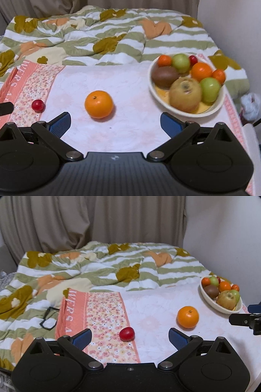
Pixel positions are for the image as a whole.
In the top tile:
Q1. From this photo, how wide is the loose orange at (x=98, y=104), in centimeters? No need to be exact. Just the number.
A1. 6

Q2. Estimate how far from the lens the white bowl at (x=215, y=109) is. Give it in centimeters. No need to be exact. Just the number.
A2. 23

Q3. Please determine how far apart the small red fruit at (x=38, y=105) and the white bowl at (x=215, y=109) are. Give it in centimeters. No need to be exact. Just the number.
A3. 40

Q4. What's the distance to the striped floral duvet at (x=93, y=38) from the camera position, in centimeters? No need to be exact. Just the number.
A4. 84

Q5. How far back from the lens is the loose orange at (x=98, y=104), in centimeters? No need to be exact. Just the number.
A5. 27

